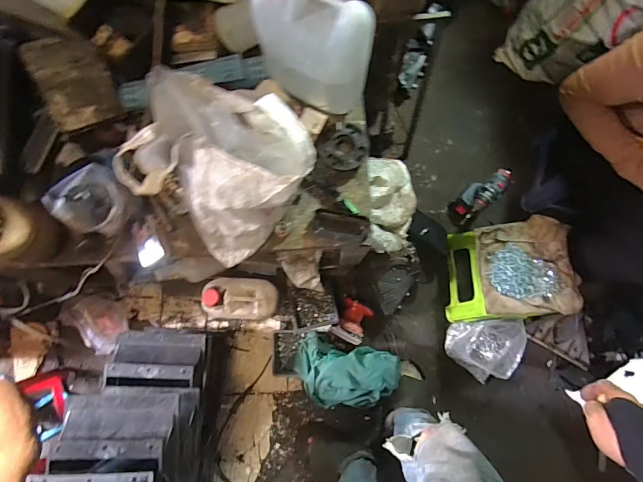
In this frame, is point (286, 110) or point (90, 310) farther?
point (90, 310)

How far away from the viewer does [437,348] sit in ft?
4.154

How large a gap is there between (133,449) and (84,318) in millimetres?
559

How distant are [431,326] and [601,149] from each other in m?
0.676

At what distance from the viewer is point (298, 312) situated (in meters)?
1.191

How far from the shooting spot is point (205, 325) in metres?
1.270

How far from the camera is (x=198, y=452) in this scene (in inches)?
40.49

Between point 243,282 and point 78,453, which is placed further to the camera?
point 243,282

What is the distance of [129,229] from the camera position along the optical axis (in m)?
0.757

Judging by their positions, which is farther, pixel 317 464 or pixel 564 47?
pixel 564 47

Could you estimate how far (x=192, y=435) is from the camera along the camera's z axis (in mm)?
938

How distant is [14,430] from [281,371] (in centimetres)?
65.4

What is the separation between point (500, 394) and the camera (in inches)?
50.32

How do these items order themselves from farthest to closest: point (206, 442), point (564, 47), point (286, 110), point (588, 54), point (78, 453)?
point (564, 47), point (588, 54), point (206, 442), point (78, 453), point (286, 110)

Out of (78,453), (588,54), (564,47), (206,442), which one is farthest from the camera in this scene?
(564,47)

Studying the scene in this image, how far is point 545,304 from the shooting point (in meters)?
1.051

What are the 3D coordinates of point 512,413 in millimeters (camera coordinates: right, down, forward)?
(608, 549, 1271)

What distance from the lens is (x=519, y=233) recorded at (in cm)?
108.3

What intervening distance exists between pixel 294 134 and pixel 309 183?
0.894 ft

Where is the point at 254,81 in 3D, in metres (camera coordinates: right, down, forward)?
(-0.131, -0.311, 0.779)

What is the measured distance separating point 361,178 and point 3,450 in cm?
103.0

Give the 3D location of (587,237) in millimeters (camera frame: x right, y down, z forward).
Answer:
(793, -11, 1191)

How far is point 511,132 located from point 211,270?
1120 millimetres
